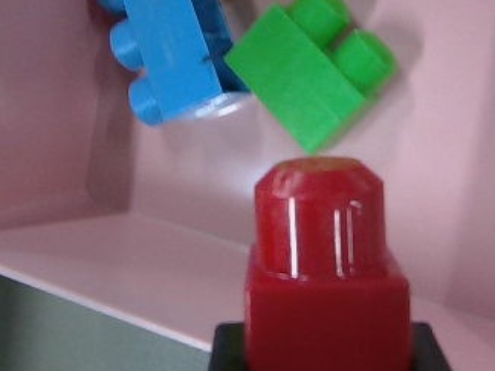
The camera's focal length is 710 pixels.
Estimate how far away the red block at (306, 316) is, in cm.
13.1
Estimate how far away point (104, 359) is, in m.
0.42
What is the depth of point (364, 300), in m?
0.13
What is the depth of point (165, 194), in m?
0.40
